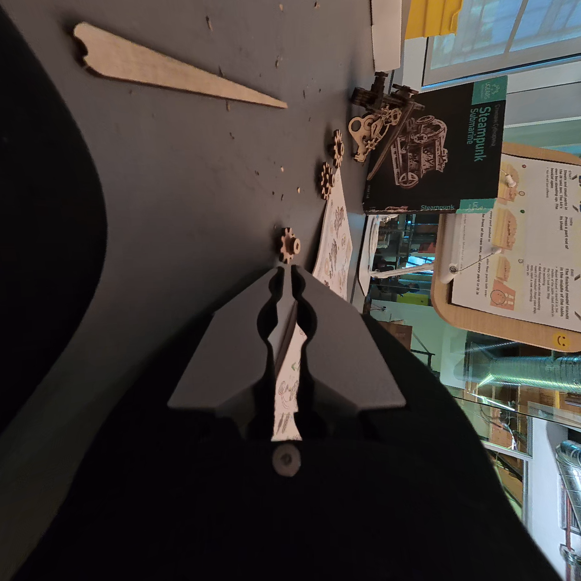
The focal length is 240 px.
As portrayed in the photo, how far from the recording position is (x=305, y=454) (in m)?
0.05

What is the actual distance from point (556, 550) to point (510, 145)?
4358mm

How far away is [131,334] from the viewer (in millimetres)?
75

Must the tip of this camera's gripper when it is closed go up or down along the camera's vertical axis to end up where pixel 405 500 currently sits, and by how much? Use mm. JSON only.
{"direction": "down", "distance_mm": 52}

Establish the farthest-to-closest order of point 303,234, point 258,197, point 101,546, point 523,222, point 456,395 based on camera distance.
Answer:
1. point 456,395
2. point 523,222
3. point 303,234
4. point 258,197
5. point 101,546

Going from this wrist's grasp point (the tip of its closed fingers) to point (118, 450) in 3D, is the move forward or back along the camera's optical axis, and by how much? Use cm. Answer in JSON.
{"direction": "back", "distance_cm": 9.8}

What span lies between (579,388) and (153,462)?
4.52 meters

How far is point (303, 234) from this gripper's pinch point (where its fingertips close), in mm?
49

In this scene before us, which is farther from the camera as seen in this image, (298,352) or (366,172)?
(366,172)

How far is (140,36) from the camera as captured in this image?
0.07 metres

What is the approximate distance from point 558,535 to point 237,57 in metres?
4.62

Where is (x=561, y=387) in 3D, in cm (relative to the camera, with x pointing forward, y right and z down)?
(315.5, 350.4, 125.1)

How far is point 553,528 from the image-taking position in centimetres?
259.0

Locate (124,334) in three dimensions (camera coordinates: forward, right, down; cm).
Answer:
(7.3, -5.0, 1.3)

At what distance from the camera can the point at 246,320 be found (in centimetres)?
9.3

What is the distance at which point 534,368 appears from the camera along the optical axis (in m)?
3.65

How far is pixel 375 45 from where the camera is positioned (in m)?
0.32

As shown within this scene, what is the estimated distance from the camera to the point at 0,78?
3.5 centimetres

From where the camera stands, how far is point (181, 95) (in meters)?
0.08

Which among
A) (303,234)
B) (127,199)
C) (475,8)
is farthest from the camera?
(475,8)

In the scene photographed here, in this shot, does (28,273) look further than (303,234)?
No

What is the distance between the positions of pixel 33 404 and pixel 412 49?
11.877 feet

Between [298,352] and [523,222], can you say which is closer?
[298,352]

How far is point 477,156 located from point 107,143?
0.43m

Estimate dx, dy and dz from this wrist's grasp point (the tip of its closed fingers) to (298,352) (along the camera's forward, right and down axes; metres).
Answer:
(0.044, 0.008, 0.063)

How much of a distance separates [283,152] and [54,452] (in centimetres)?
15.9

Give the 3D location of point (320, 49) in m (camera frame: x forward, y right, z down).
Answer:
(0.176, 0.022, -0.174)
